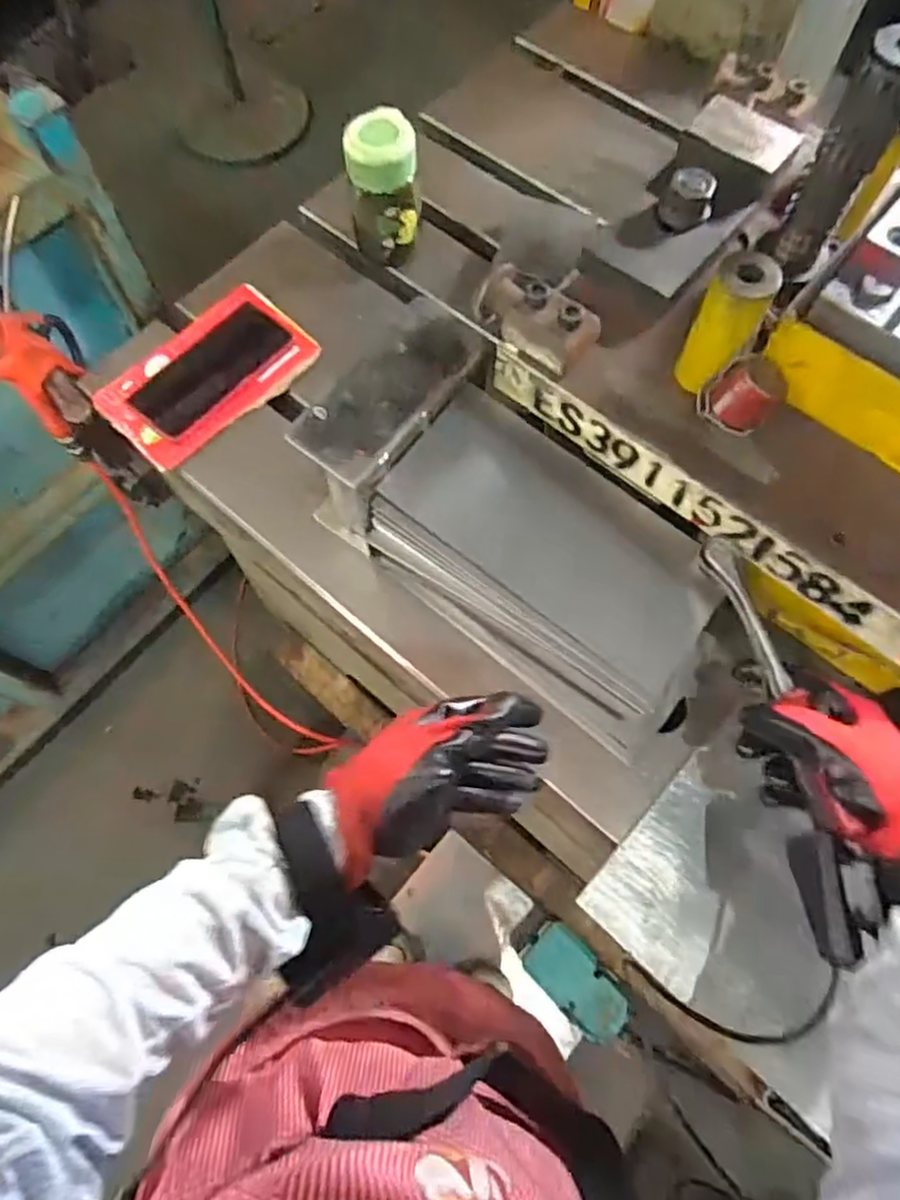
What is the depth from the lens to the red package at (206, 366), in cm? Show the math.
Edges: (126, 439), (291, 319)
True span across the line of sight ≈ 19.9 cm
Span in pixels = √((291 − 126)² + (439 − 319)²) = 204 px
Focal length ≈ 690 px
Distance = focal length × true span / span in pixels = 690 × 19.9 / 204 = 67.3 cm
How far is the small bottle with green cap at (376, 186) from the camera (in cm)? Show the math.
Edges: (376, 106), (388, 265)
True span across the line of sight ≈ 15.7 cm
Span in pixels = √((388 − 376)² + (265 − 106)²) = 159 px
Distance = focal length × true span / span in pixels = 690 × 15.7 / 159 = 68.1 cm
